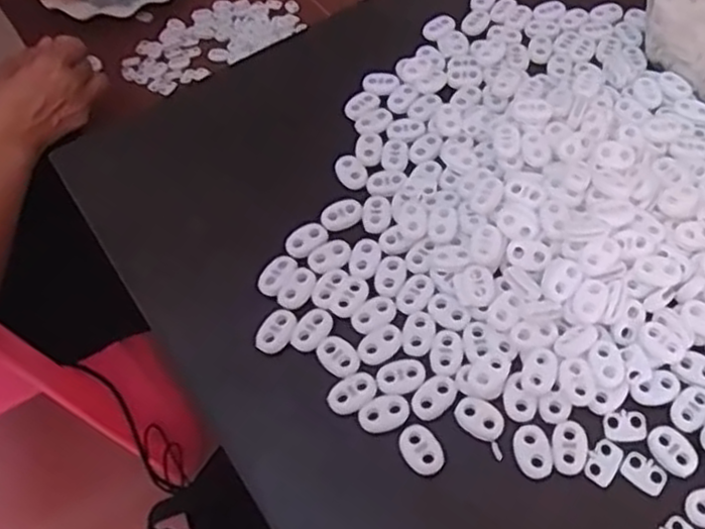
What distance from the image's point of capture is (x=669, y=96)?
0.399 meters

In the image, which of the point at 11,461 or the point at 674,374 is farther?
the point at 11,461

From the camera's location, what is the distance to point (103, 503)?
115.6cm

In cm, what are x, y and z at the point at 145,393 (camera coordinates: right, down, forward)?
(-25.5, 16.0, 97.1)

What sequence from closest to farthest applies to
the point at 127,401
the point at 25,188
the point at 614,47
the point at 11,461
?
the point at 614,47 < the point at 25,188 < the point at 127,401 < the point at 11,461

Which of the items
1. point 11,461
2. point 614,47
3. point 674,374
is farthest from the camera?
point 11,461

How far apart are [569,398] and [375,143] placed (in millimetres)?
180

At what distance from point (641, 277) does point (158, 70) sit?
0.621 metres

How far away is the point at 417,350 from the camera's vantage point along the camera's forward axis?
1.134 feet

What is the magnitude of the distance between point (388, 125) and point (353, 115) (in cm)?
2.3

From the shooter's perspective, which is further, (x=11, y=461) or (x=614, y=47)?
(x=11, y=461)

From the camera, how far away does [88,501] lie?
3.814ft

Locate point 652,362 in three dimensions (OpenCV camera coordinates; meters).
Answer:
(0.138, 0.045, 0.322)

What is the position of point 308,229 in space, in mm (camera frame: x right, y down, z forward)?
(-22, -19, 386)

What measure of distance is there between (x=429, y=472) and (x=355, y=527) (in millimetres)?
37

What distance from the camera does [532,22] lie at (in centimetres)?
45.5

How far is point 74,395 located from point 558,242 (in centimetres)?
71.2

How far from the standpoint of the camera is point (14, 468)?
115.8 cm

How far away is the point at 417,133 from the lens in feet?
1.362

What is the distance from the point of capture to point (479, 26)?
46.0 cm

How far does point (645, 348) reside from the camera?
1.065ft

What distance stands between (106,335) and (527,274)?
635 mm

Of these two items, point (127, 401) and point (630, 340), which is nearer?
point (630, 340)
